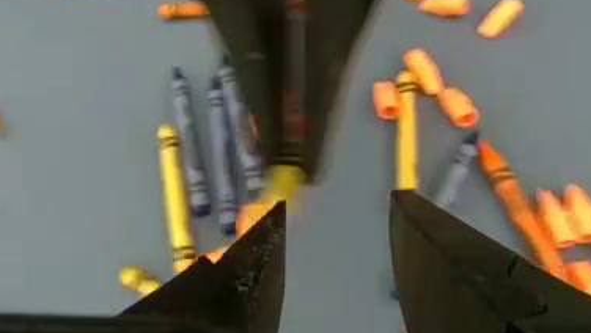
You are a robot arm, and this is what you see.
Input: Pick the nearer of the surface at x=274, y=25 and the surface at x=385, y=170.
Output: the surface at x=274, y=25
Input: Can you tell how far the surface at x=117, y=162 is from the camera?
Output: 26.7 centimetres
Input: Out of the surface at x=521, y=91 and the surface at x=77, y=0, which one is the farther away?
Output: the surface at x=77, y=0
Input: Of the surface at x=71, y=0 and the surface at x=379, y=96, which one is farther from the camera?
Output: the surface at x=71, y=0
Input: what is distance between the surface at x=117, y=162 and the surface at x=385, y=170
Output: 13.9 centimetres
